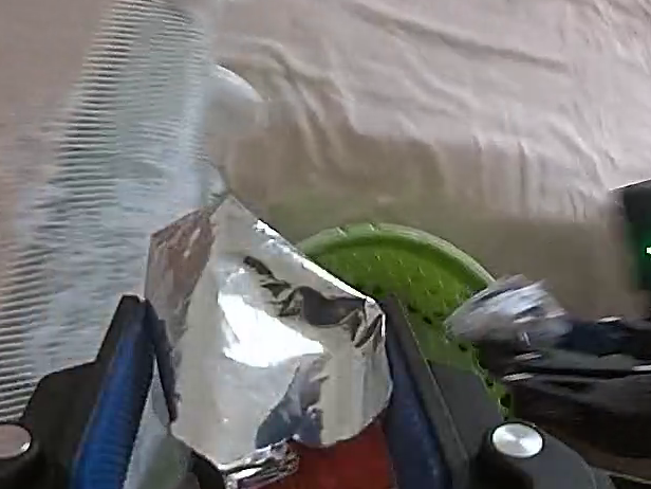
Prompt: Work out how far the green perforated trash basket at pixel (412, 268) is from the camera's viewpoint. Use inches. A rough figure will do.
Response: 22 inches or so.

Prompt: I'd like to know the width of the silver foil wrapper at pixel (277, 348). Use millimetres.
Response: About 34 millimetres, judging by the image.

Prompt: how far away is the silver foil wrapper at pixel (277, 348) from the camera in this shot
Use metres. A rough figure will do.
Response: It's roughly 0.11 metres from the lens.

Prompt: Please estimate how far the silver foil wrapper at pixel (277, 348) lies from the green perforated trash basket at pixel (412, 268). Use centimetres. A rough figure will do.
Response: Close to 49 centimetres.

